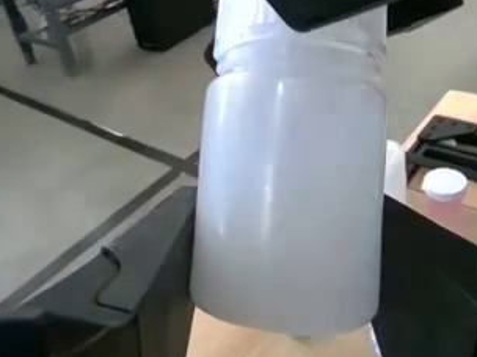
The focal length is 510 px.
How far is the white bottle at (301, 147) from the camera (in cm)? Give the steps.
Physical size: about 3.3 cm
Opposite edges: (203, 140), (384, 153)
Size in the image = sqrt((384 - 203)^2 + (153 - 140)^2) = 181 px
Depth = focal length * physical size / size in the image = 510 * 3.3 / 181 = 9.3 cm
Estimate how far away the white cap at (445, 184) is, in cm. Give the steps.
Physical size: about 2.7 cm
Opposite edges: (422, 184), (466, 184)
Size in the image = 466 - 422 = 44 px
Depth = focal length * physical size / size in the image = 510 * 2.7 / 44 = 31.3 cm
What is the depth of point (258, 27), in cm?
9.0
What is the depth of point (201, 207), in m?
0.093
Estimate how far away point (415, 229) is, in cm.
8.4
